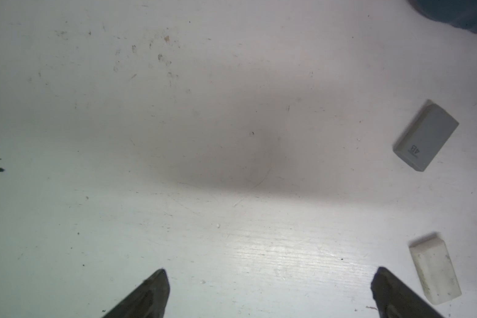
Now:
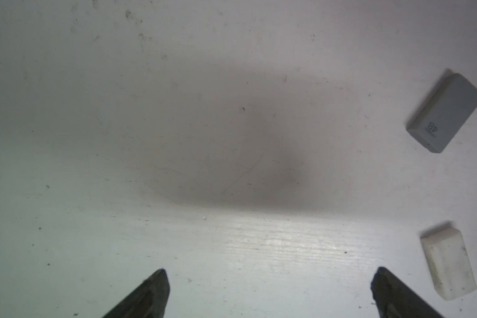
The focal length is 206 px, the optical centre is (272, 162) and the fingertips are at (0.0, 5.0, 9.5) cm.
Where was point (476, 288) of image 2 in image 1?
[461, 294]
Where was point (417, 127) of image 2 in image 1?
[402, 149]
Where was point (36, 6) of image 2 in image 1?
[88, 51]
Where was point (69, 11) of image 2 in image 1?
[113, 55]
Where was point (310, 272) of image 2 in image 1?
[310, 277]
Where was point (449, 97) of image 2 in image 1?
[428, 124]
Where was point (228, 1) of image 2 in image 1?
[242, 46]
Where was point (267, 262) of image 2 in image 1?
[272, 267]
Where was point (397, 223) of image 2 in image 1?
[388, 233]
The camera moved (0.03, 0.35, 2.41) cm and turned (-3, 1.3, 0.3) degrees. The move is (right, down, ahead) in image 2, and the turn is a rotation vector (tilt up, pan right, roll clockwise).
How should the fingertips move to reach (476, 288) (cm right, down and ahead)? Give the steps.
In image 1: (461, 294)
Lens distortion: small
Corrected for the turn = (461, 294) rotated by (3, -1.3, -0.3) degrees = (448, 276)
Disparity in x = 448 − 476 = -28 px
Pixels from centre = 448 − 272 = 176 px
Depth = (focal length × move right − pixels from centre × move ahead) ÷ disparity = (206 × 0.03 − 176 × 2.41) ÷ (-28) = (6.18 − 424.16) ÷ (-28) = -417.98 ÷ (-28) = 14.9 cm
Right of the camera ≈ 14.8 cm
Down from the camera ≈ 8.5 cm
From the fingertips = (right, down, depth) − fingertips = (14.8, 8.5, 14.9) − (0.0, 5.0, 9.5) = (14.8, 3.5, 5.4) cm
If I closed now, would that point be between the fingertips? no
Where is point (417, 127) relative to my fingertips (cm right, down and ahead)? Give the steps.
In image 1: (402, 149)
Lens distortion: small
Corrected for the turn = (402, 149) rotated by (3, -1.3, -0.3) degrees = (396, 138)
Disparity in x = 396 − 417 = -21 px
Pixels from centre = 396 − 272 = 124 px
Depth = (focal length × move right − pixels from centre × move ahead) ÷ disparity = (206 × 0.03 − 124 × 2.41) ÷ (-21) = (6.18 − 298.84) ÷ (-21) = -292.66 ÷ (-21) = 13.9 cm
Right of the camera ≈ 9.8 cm
Down from the camera ≈ -2.2 cm
From the fingertips = (right, down, depth) − fingertips = (9.8, -2.2, 13.9) − (0.0, 5.0, 9.5) = (9.8, -7.2, 4.4) cm
If I closed now, would that point be between the fingertips? no
